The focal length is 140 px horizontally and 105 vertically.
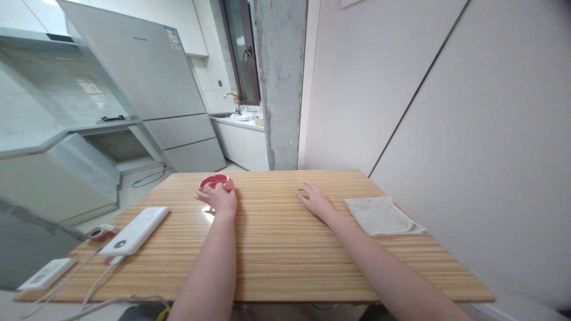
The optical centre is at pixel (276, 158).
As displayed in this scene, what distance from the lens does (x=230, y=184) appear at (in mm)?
470

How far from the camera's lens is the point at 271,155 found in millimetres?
974

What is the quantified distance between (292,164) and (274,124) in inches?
13.27

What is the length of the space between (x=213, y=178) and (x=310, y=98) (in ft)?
1.952

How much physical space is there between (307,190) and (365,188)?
251 mm

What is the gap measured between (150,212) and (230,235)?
28.3 cm

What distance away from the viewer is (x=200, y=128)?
136.1 centimetres

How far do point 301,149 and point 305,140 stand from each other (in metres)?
0.082

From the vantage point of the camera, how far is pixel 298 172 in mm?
602

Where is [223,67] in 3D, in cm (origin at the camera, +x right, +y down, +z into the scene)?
(-67.6, -152.0, 174.1)

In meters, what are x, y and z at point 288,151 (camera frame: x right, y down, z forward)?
(0.073, -0.060, 0.838)

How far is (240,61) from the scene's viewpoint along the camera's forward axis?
1.622 metres

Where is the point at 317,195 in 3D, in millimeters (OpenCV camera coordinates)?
(121, 142, 404)

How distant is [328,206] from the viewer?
1.203ft

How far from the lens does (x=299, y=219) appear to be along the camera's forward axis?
401mm

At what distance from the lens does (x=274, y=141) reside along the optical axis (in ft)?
2.845

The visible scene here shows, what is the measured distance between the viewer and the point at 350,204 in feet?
1.366

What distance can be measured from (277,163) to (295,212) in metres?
0.588
